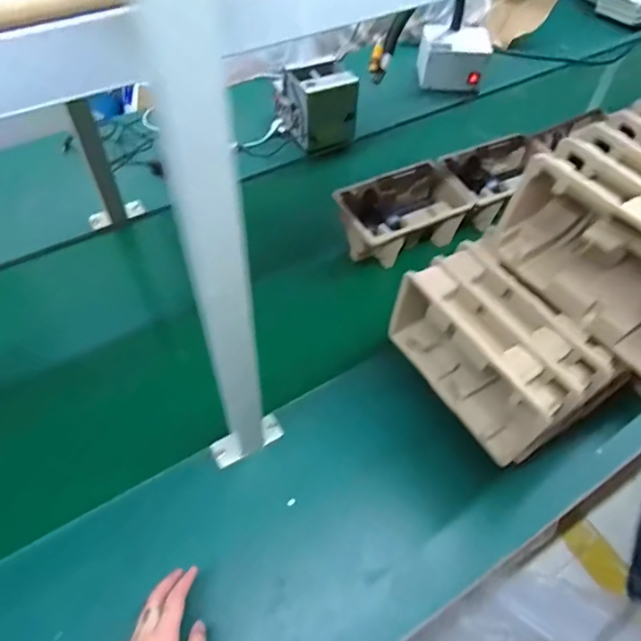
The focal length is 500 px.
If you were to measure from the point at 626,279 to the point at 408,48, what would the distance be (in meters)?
1.161

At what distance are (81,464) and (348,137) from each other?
1040 millimetres

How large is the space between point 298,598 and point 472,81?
4.071 feet

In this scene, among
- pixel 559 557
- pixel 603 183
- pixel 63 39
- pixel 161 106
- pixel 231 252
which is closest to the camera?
pixel 63 39

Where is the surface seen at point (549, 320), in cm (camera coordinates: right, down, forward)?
(25.7, 0.1, 56.6)

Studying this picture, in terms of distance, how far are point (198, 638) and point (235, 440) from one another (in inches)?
10.01

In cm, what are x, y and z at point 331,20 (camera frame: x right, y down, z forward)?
(0.8, -20.1, 33.7)

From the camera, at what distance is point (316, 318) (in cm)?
99.1

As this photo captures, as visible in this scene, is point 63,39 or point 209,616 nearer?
point 63,39

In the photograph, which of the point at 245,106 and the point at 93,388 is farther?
the point at 245,106

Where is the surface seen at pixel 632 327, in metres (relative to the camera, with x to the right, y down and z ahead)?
(0.322, 0.007, 0.519)

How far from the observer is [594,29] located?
155.7 cm

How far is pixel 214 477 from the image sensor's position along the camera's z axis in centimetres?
73.3

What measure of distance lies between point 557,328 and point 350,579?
41.0 cm

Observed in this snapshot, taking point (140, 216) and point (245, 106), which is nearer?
point (140, 216)

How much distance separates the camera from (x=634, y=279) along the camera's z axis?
54.5cm

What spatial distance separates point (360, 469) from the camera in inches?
29.44

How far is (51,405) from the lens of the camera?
1.170m

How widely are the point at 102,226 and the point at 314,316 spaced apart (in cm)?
45.4

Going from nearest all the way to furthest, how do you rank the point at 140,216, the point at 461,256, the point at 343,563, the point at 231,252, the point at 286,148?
the point at 231,252 < the point at 461,256 < the point at 343,563 < the point at 140,216 < the point at 286,148

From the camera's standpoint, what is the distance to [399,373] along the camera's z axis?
0.822 metres

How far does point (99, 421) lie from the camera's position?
127.9cm

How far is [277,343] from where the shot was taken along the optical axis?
100.7 cm
